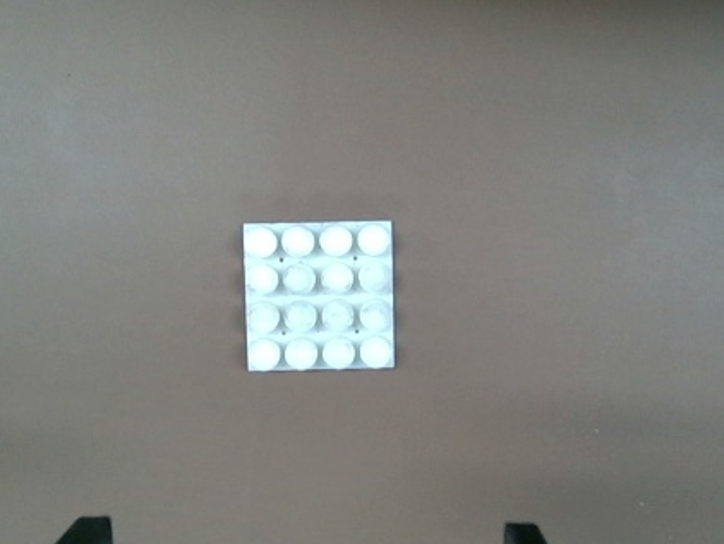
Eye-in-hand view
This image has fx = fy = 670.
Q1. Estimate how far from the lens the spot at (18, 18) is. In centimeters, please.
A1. 56.6 cm.

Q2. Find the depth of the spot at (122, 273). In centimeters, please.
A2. 57.4 cm.

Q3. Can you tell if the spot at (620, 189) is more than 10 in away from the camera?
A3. Yes.

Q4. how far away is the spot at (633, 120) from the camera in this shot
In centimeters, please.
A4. 57.6 cm.

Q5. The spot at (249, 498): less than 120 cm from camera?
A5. Yes.

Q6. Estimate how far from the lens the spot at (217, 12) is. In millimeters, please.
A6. 568 mm.

